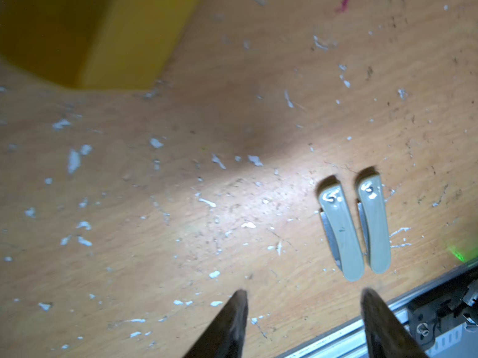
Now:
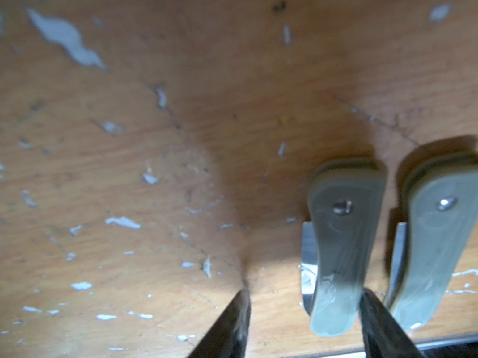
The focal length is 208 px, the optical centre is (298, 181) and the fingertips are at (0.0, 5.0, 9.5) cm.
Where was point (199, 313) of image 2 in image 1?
[269, 289]
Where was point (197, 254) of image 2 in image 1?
[276, 239]
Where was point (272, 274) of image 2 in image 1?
[308, 247]
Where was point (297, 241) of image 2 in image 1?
[320, 223]
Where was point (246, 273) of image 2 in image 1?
[297, 248]
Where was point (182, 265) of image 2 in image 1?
[267, 248]
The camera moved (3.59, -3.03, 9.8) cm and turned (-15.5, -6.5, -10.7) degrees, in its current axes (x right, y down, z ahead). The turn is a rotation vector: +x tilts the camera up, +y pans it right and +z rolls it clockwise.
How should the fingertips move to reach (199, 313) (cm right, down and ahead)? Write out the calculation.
In image 1: (269, 289)
Lens distortion: small
Corrected for the turn = (269, 289) rotated by (15.5, 6.5, 10.7) degrees = (282, 220)
Parallax in y = 220 - 313 = -93 px
Pixels from centre = 220 - 181 = 39 px
Depth = (focal length * move down - pixels from centre * move ahead) / parallax = (208 * (-3.03) - 39 * 9.8) / (-93) = (-630.24 - 382.2) / (-93) = -1012.44 / (-93) = 10.9 cm
Right of the camera ≈ -5.2 cm
Down from the camera ≈ 6.5 cm
From the fingertips = (right, down, depth) - fingertips = (-5.2, 6.5, 10.9) - (0.0, 5.0, 9.5) = (-5.2, 1.5, 1.4) cm
Is that point where the fingertips would close? no
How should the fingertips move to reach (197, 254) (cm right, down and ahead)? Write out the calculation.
In image 1: (276, 239)
Lens distortion: small
Corrected for the turn = (276, 239) rotated by (15.5, 6.5, 10.7) degrees = (295, 179)
Parallax in x = 295 - 197 = 98 px
Pixels from centre = 295 - 298 = -3 px
Depth = (focal length * move right - pixels from centre * move ahead) / parallax = (208 * 3.59 - (-3) * 9.8) / 98 = (746.72 - (-29.4)) / 98 = 776.12 / 98 = 7.9 cm
Right of the camera ≈ -3.8 cm
Down from the camera ≈ 2.6 cm
From the fingertips = (right, down, depth) - fingertips = (-3.8, 2.6, 7.9) - (0.0, 5.0, 9.5) = (-3.8, -2.4, -1.6) cm
Is that point where the fingertips would close? no
